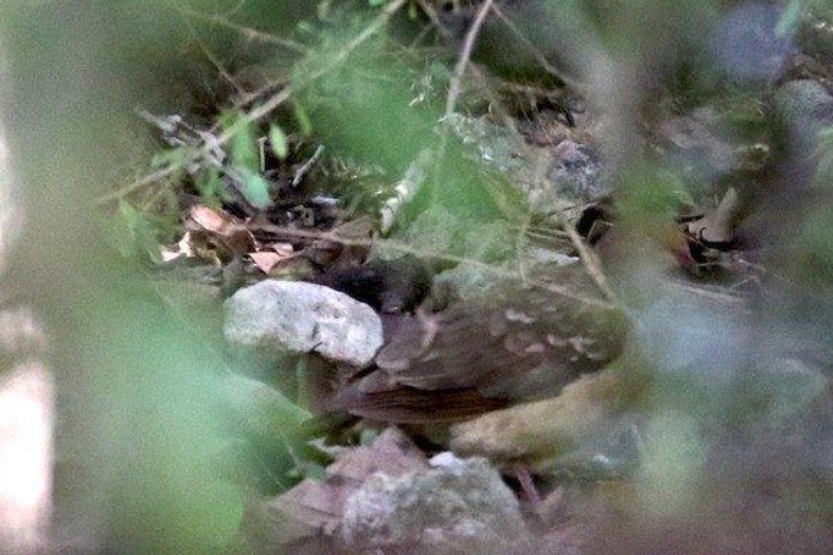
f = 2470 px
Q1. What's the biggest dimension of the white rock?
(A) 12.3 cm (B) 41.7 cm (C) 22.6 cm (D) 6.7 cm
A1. (D) 6.7 cm

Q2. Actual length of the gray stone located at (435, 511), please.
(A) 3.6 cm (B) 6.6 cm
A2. (B) 6.6 cm

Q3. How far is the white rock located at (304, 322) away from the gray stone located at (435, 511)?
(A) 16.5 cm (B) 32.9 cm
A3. (A) 16.5 cm

